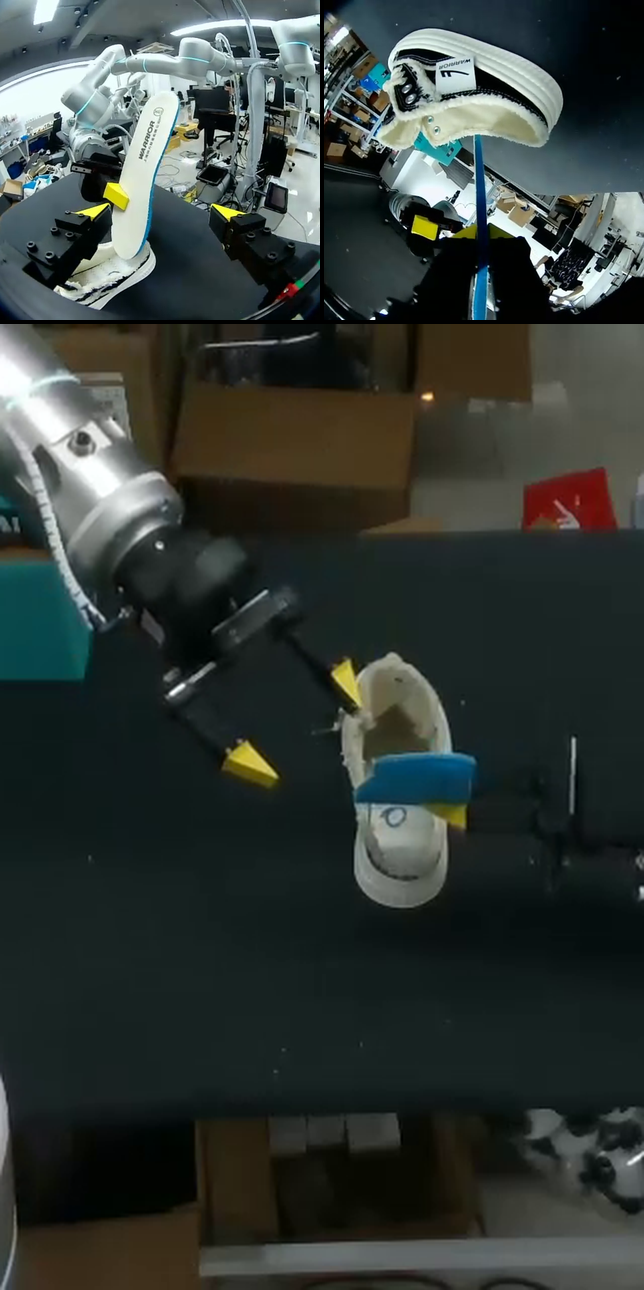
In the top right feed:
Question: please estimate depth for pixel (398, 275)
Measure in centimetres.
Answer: 168.0 cm

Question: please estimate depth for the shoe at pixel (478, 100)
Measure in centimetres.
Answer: 10.1 cm

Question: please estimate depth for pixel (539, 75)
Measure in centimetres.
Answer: 9.5 cm

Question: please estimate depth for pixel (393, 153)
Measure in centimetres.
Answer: 333.8 cm

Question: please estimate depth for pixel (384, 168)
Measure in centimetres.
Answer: 345.1 cm

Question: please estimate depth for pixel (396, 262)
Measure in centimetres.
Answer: 195.1 cm

